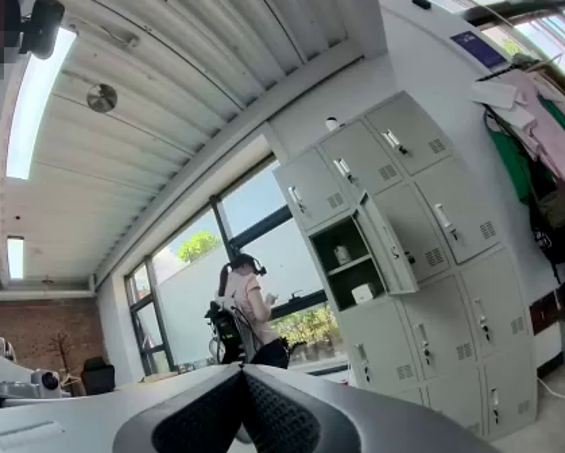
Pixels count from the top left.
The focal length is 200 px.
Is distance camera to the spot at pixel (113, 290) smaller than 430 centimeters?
Yes.

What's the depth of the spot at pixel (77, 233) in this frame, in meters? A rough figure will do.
2.06 meters.

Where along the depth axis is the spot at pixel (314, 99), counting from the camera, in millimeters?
1738 millimeters.

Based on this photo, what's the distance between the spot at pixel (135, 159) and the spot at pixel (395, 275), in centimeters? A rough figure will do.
238 centimeters.

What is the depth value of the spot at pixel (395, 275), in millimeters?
763 millimeters.

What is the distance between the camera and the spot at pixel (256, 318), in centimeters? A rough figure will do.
107 centimeters.

